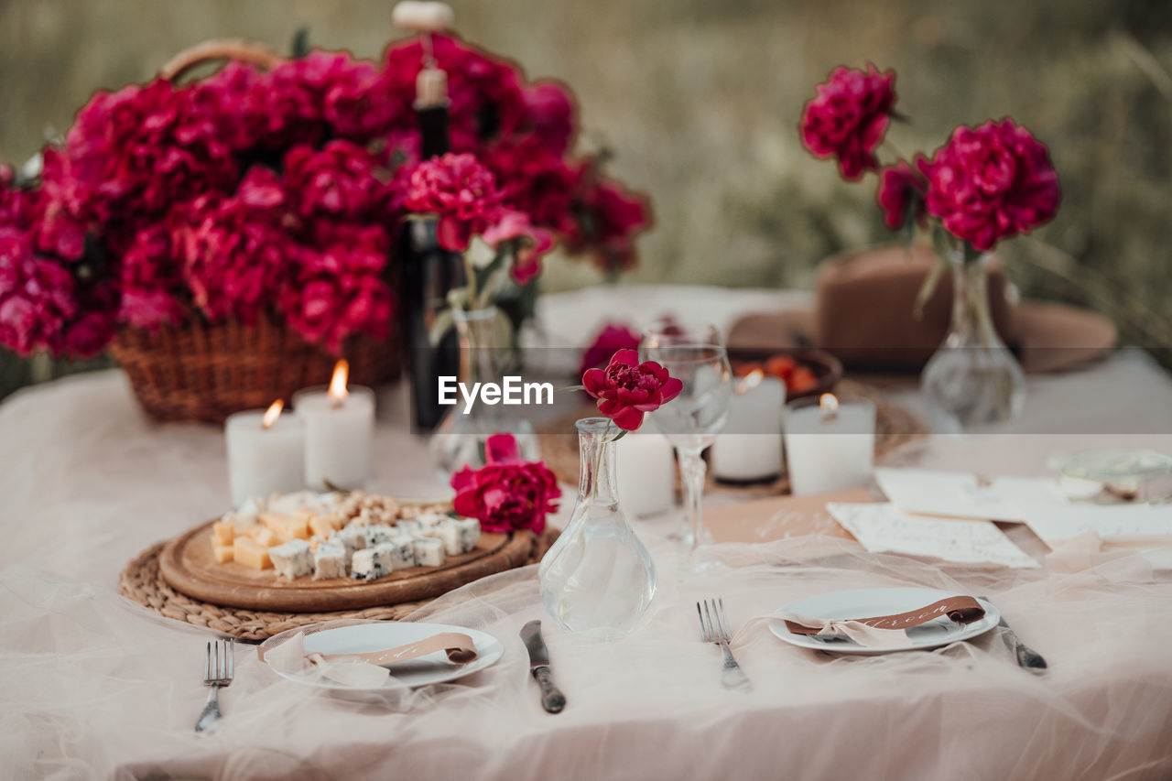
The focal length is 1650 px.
Operator: Could a parallel gripper set to 0.1 m close around the wicker basket at (233, 349)? True or false?
Robot: false
Operator: Okay, the wicker basket at (233, 349) versus the woven rattan placemat at (249, 619): which one's closer to the camera?
Robot: the woven rattan placemat
Operator: What's the z-distance of the wooden serving tray at (327, 594) from the camera?
Robot: 1.12 m
Operator: I'm curious how long the woven rattan placemat at (249, 619) is.
Robot: 0.29 m
Operator: Figure out the length of the wooden serving tray at (327, 594).
Robot: 0.25 m
Operator: How long is it, the glass vase with flower at (962, 216)?
Robot: 0.32 m
Operator: How much length does the dark wine bottle at (427, 268) have?
Robot: 0.33 m
